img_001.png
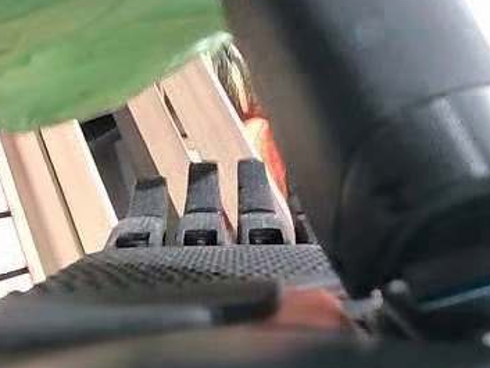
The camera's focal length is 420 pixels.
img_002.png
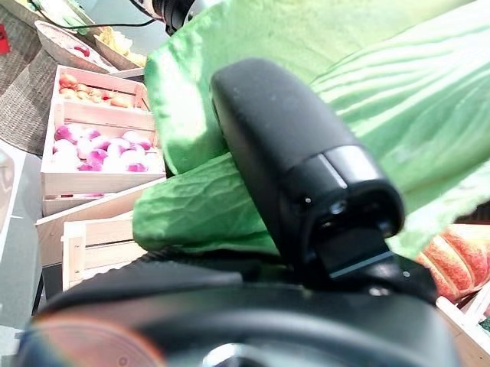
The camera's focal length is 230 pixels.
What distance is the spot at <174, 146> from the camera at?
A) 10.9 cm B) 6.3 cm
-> A
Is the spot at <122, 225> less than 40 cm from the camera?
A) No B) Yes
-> A
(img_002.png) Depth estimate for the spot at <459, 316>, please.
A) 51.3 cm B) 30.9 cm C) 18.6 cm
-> B
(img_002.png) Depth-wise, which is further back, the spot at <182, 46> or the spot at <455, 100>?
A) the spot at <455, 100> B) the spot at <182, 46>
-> B
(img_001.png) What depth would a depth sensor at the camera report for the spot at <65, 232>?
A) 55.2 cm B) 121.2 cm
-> A
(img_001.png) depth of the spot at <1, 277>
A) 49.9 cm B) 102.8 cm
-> A
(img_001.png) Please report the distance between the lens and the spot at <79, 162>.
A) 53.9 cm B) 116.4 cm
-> A
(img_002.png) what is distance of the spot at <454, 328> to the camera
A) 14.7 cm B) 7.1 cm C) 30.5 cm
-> C
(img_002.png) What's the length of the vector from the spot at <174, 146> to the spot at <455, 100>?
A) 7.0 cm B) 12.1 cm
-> B
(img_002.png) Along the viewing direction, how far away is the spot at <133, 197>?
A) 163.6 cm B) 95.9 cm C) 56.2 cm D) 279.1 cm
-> C
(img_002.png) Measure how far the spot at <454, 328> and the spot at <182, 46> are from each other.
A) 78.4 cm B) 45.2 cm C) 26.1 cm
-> B
